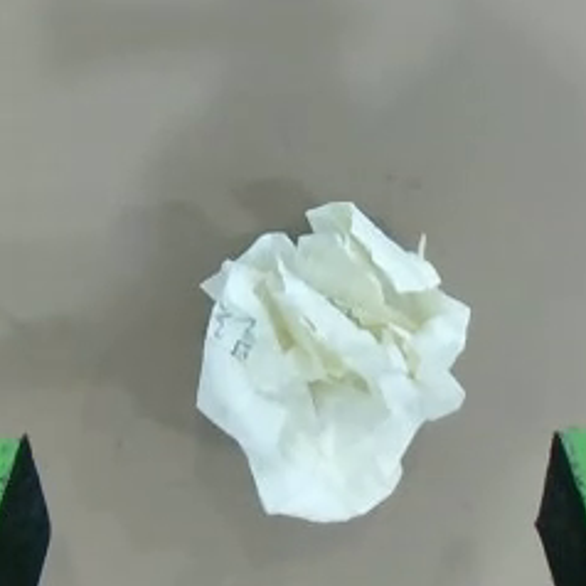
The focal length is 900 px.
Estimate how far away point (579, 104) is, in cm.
17.7
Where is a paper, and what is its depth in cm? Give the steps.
Position in the image: (333, 343)
Endpoints: (230, 434), (440, 284)
Apparent size = √((440 - 230)² + (434 - 284)²) = 258 px
Real size ≈ 4.8 cm
Distance from the camera = focal length · real size / apparent size = 900 · 4.8 / 258 = 16.7 cm
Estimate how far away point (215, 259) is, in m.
0.178
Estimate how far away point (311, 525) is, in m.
0.190
